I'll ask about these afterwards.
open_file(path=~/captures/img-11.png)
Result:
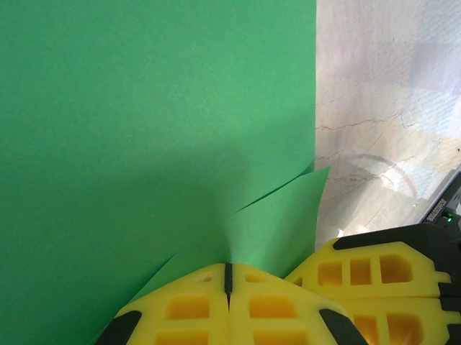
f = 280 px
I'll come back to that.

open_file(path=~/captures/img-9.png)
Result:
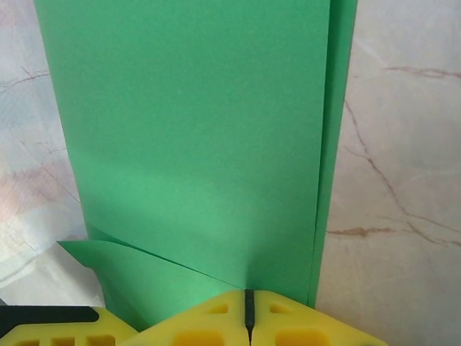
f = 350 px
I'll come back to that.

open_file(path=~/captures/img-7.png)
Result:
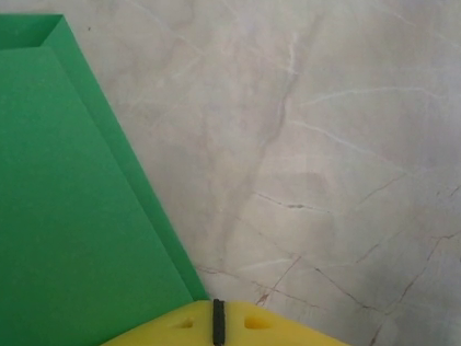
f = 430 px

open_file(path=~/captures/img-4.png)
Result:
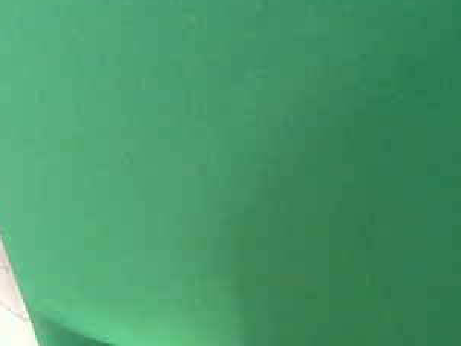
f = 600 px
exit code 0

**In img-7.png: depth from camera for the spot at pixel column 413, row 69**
13.0 cm

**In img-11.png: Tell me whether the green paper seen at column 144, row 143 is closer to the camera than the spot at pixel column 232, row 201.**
Yep

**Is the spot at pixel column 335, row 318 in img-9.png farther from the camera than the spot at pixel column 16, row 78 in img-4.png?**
Nope

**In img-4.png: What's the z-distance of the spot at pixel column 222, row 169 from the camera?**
7.8 cm

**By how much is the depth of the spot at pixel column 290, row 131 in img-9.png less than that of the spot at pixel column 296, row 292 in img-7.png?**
4.4 cm

